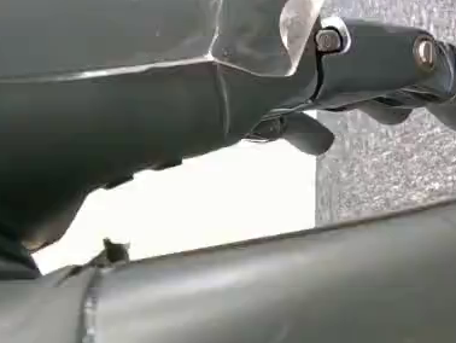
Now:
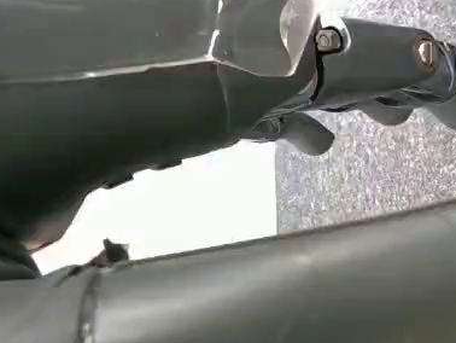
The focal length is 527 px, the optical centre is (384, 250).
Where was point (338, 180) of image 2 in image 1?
out of view
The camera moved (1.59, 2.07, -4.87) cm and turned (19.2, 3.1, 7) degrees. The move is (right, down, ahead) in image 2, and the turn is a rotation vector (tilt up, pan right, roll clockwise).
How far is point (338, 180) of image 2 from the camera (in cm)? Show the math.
Match in image 1: out of view, so can't triangulate
Depth by eye ≈ 105.9 cm
